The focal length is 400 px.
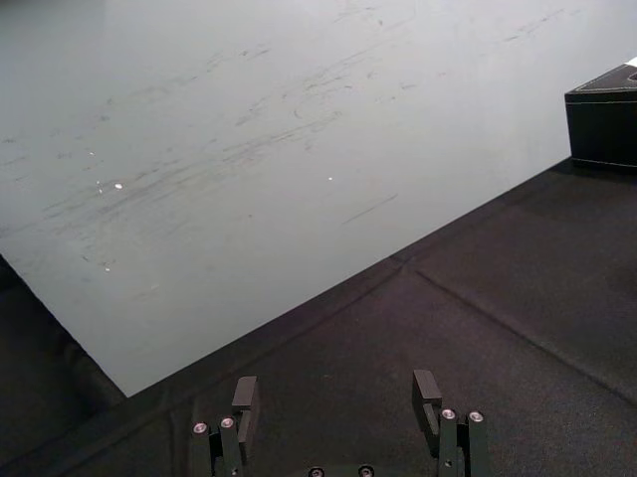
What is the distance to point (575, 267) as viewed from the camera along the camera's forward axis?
39.7 cm

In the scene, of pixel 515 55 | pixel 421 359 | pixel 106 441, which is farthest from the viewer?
pixel 515 55

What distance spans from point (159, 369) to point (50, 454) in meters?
0.22

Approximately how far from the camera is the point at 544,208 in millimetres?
533

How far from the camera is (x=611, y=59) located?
32.71 inches

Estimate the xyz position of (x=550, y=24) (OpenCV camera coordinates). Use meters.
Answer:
(0.441, -0.414, 0.752)

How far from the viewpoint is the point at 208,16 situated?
1.921 ft

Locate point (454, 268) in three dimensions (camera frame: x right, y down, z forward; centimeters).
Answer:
(17.1, 3.9, 51.0)

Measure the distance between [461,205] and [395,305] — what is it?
0.41 meters

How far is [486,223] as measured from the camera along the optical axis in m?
0.58

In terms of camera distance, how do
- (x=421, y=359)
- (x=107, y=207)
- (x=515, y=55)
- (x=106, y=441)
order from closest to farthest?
1. (x=421, y=359)
2. (x=106, y=441)
3. (x=107, y=207)
4. (x=515, y=55)

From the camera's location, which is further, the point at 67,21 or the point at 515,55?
the point at 515,55

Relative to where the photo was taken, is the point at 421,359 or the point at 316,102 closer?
the point at 421,359

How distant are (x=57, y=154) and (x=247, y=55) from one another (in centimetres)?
32.5

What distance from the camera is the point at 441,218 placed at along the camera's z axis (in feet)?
2.66

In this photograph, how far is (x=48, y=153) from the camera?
1.918 ft

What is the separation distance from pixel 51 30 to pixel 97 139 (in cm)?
15.7

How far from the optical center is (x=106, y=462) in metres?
0.46

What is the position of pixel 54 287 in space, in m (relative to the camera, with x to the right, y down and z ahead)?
(-0.433, 0.080, 0.633)

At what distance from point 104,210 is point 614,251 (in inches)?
26.71

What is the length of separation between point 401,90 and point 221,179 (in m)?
0.35

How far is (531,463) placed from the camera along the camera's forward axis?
9.79 inches
